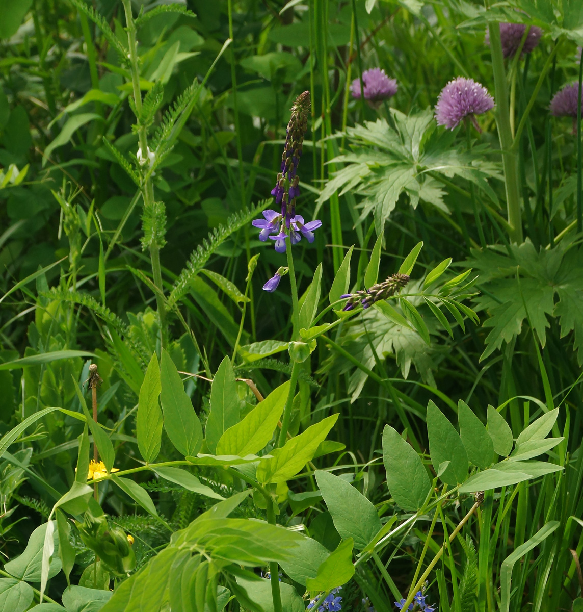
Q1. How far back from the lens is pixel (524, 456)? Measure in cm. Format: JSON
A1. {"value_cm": 40.0}

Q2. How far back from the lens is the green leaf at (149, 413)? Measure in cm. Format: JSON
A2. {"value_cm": 37.9}

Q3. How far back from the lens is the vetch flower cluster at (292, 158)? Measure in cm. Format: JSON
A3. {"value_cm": 40.7}

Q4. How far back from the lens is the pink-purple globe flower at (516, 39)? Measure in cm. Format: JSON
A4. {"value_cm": 68.1}

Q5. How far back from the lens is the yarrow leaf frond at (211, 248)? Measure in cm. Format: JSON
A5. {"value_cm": 51.3}

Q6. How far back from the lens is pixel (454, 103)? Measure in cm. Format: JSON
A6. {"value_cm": 62.8}

